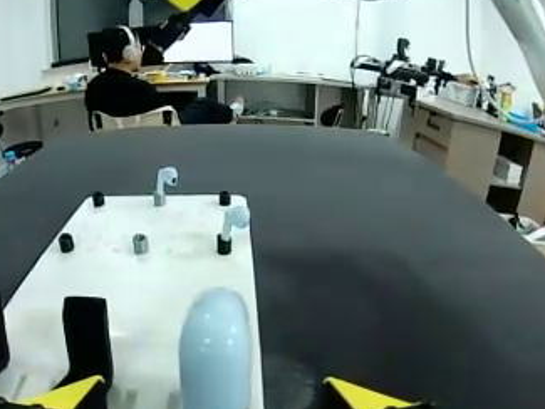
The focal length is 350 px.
Q1. Pixel [322, 84] is further than pixel [299, 153] by how much? Give it in centimetres. Roughly is fine.
A1. 172

Q2. Give an estimate of the distance between pixel [12, 260] and pixel [114, 260]. Give it in centimetres. Roughly is fine.
A2. 10

Q3. Not the pixel distance, the real one: how far is pixel [257, 200] from pixel [322, 84]? Give it in centimetres. Roughly is fine.
A3. 208

Q4. Tell me the distance from the viewpoint to pixel [42, 19]. Give it in centimetres. Roughly is fine.
A4. 234

Q5. Where along the depth axis is pixel [12, 260], counting from the camera? Give it in centimetres. Roughly is fine.
A5. 22

Q6. Tell which is farther away: pixel [114, 260] or pixel [257, 200].
A6. pixel [257, 200]

Q7. need distance pixel [299, 153] to pixel [368, 81]
Give it in centimetres. Roughly is fine.
A7. 204

